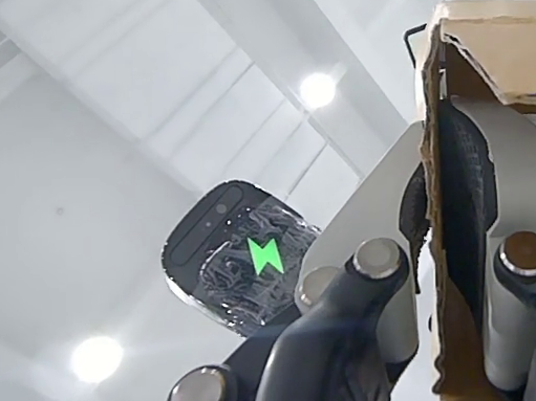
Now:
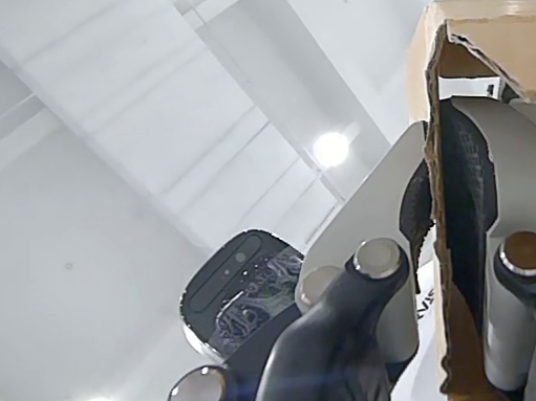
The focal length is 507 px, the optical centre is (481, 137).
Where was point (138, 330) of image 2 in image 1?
[135, 271]
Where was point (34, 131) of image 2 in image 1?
[11, 76]
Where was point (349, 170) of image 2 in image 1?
[337, 110]
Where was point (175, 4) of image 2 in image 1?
out of view
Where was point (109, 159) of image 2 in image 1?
[91, 103]
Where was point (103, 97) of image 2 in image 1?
[79, 40]
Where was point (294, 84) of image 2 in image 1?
[277, 23]
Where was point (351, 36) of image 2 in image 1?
out of view
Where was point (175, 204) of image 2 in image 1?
[162, 148]
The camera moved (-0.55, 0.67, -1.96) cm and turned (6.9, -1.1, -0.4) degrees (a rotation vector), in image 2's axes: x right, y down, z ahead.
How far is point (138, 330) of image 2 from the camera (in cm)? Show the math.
In image 1: (135, 271)
Lens distortion: small
Corrected for the turn = (135, 271) rotated by (-6.9, 1.1, 0.4) degrees = (135, 334)
Disparity in y = 334 - 330 = 4 px, too small to triangulate
Estimated depth ~ 350.7 cm
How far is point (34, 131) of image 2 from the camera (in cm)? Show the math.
In image 1: (11, 76)
Lens distortion: too large to triangulate
Estimated depth ~ 324.6 cm
